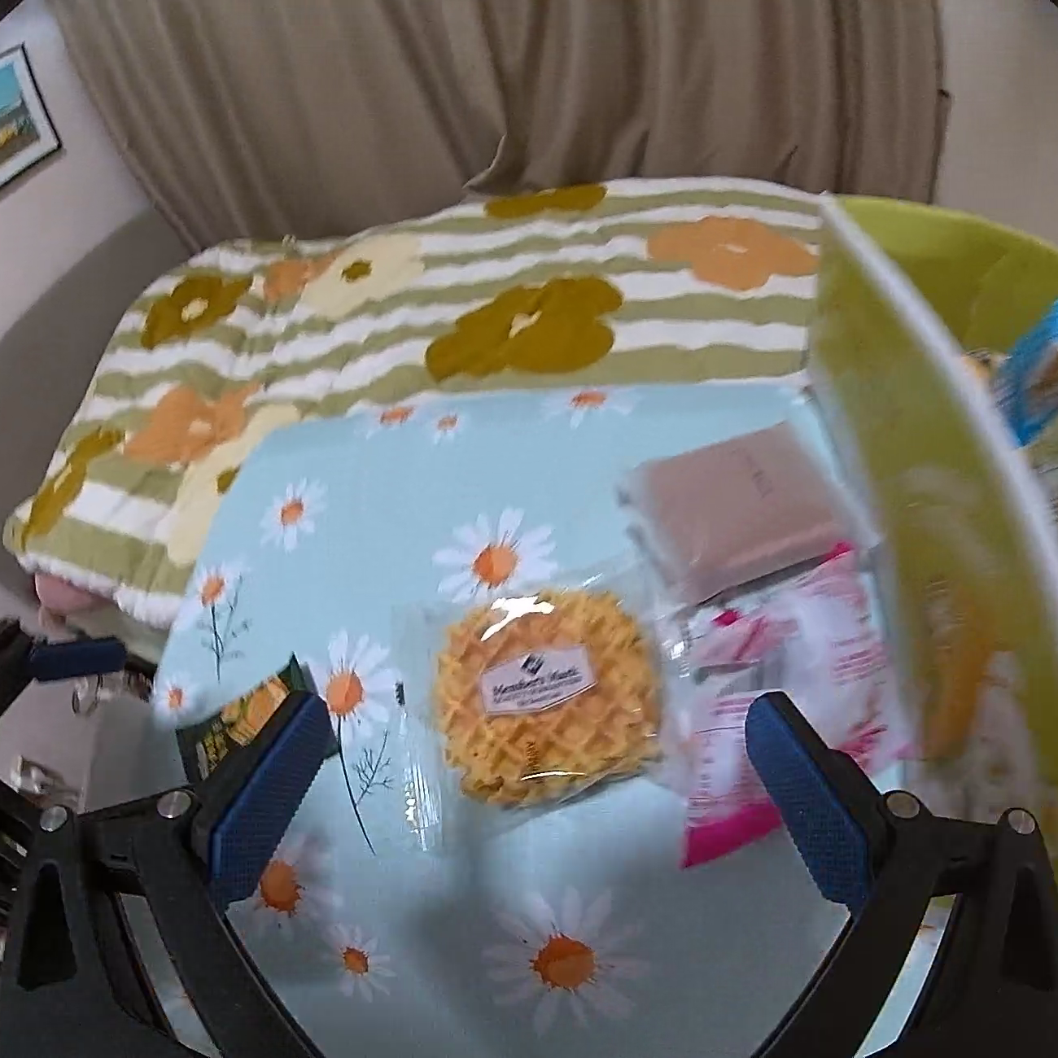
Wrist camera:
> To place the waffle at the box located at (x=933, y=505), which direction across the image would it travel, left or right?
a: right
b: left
a
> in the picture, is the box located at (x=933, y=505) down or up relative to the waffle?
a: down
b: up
b
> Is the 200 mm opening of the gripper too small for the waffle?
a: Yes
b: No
b
